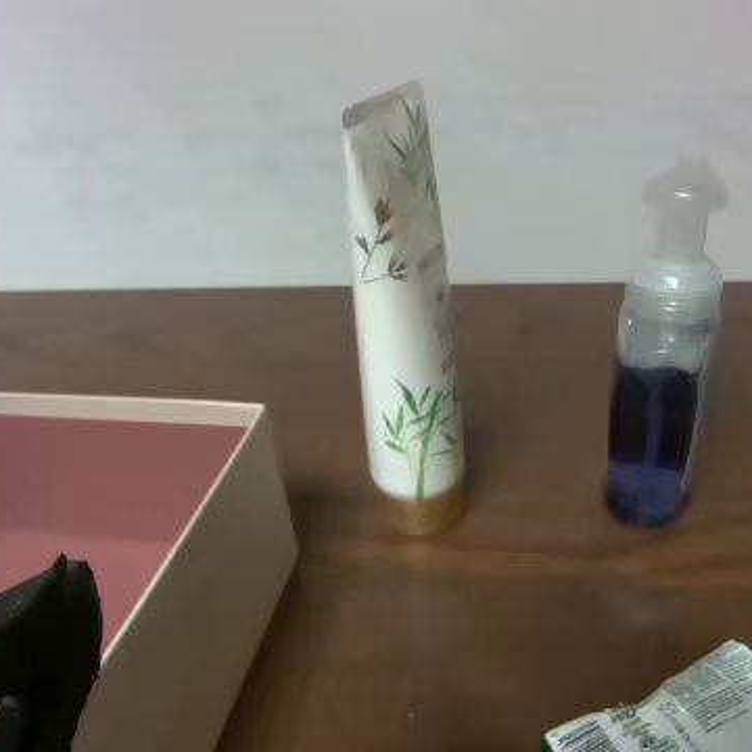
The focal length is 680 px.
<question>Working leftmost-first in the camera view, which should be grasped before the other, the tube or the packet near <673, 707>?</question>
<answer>the tube</answer>
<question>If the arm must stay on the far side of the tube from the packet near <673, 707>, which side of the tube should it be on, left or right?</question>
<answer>left</answer>
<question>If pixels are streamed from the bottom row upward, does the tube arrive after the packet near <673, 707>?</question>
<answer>yes</answer>
